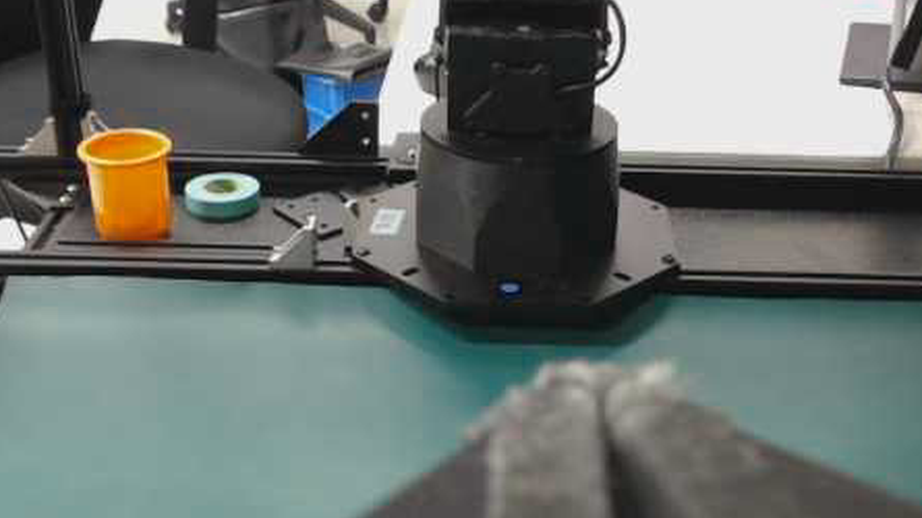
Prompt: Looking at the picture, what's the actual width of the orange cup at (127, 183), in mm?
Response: 48

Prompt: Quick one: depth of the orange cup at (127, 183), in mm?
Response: 798

